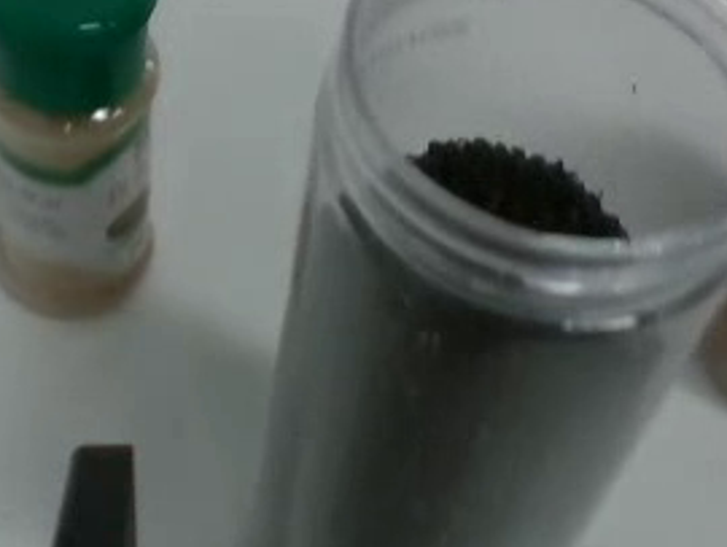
Which one is more distant from the lens: the point at (289,60) or the green-capped bottle located at (65,106)?
the point at (289,60)
Along the viewing direction, how far away is the point at (572,189) in mm?
239 mm
How much distance separates the camera from the point at (203,507) in mm?
367 mm
distance camera the point at (596,39)
(Unit: mm)
234 mm
what is distance of the point at (289,82) to the camera
(Unit: mm)
434 mm
What's the distance from my viewpoint to the point at (286,429) in mm?
286 mm
how far away is the point at (57,483) from the camera in this shot
(Unit: mm)
366 mm
